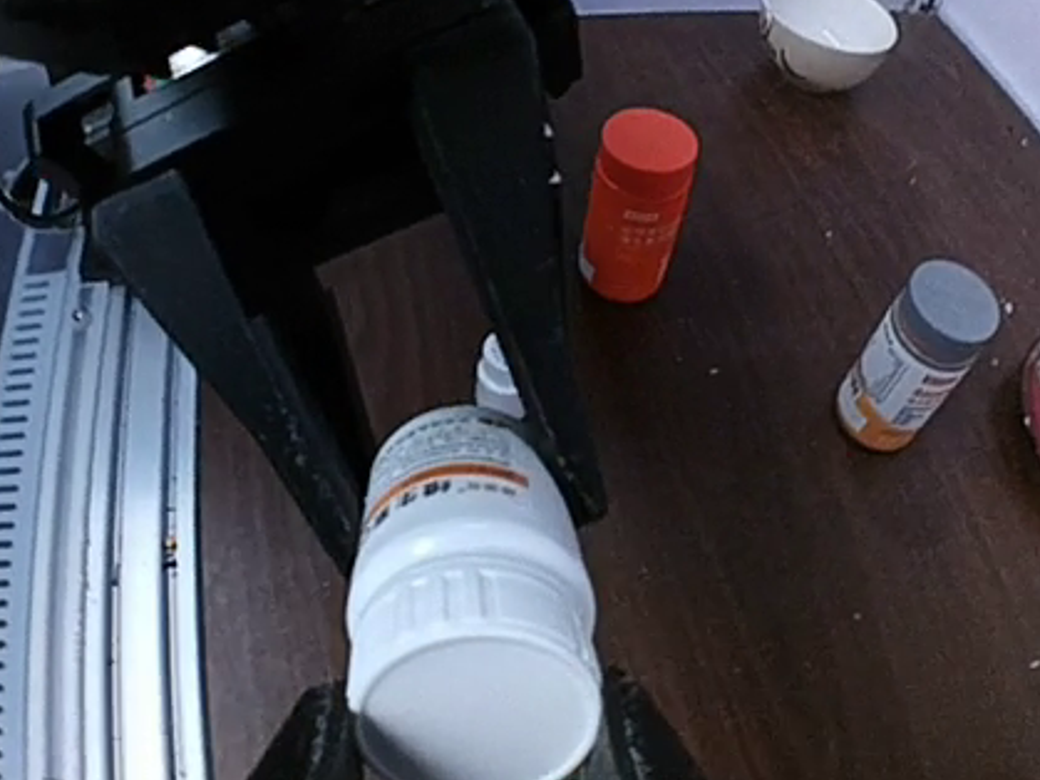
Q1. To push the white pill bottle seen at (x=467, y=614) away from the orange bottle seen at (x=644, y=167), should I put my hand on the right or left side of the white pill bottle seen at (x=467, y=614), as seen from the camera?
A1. Right.

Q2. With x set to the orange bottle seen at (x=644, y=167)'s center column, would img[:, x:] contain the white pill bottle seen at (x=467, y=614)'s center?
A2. No.

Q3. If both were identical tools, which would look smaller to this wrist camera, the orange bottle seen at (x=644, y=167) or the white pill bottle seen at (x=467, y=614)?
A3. The orange bottle.

